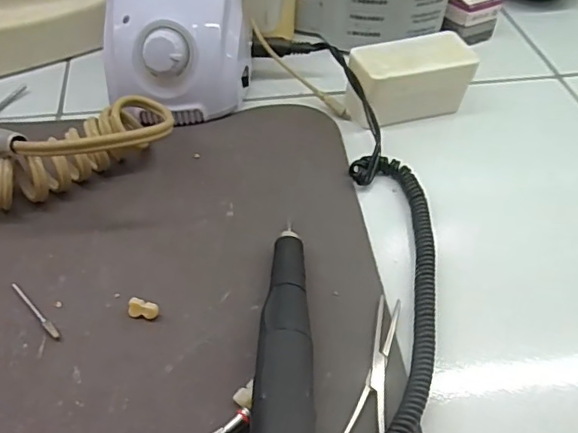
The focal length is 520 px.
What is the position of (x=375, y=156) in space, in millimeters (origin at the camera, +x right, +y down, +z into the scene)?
(55, -38, 361)

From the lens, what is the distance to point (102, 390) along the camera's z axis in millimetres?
242

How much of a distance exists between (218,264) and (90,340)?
0.085 m

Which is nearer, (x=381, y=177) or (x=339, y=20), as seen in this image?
(x=381, y=177)

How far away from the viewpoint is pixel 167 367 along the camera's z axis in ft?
0.835

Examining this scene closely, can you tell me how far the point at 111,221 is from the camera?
31.7cm

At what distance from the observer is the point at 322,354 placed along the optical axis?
0.267 m

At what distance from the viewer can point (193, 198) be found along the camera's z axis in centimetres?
33.7

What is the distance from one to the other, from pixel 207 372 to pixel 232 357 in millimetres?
15

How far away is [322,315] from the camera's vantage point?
0.935 feet

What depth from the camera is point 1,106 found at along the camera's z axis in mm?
393

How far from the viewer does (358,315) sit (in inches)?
11.24

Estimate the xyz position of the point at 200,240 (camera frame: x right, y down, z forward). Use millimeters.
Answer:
(-55, 16, 314)

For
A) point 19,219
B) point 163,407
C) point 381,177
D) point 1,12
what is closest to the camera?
point 163,407

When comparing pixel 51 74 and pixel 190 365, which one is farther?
pixel 51 74

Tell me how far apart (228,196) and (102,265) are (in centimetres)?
9.4

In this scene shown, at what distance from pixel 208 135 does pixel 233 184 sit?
0.162 ft

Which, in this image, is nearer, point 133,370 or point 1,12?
point 133,370

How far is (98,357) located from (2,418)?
0.174ft

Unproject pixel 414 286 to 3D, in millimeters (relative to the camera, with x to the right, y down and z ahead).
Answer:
(69, 41, 298)

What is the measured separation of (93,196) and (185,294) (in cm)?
10.4

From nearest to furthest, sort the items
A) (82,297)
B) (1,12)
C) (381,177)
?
(82,297), (381,177), (1,12)

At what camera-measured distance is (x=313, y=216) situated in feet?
1.109
